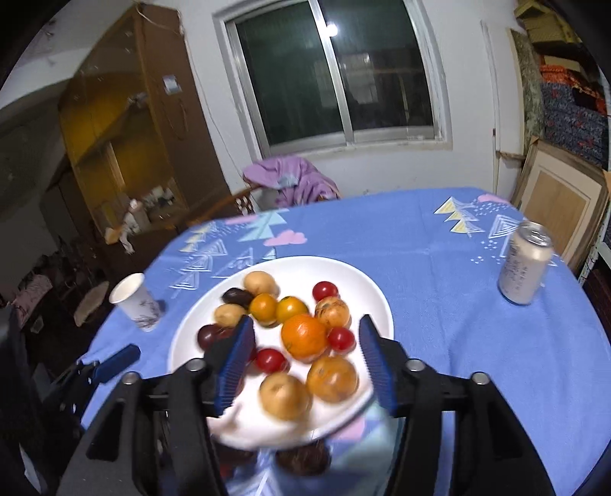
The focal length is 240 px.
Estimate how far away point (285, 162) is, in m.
1.027
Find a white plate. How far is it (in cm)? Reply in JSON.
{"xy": [244, 427], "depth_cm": 17.1}
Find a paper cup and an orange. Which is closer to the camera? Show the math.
Paper cup: at (132, 297), depth ≈ 28.4 cm
Orange: at (302, 334), depth ≈ 20.9 cm
Depths: 20.9 < 28.4
Answer: orange
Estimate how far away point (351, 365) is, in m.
0.176
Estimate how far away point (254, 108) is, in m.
1.211
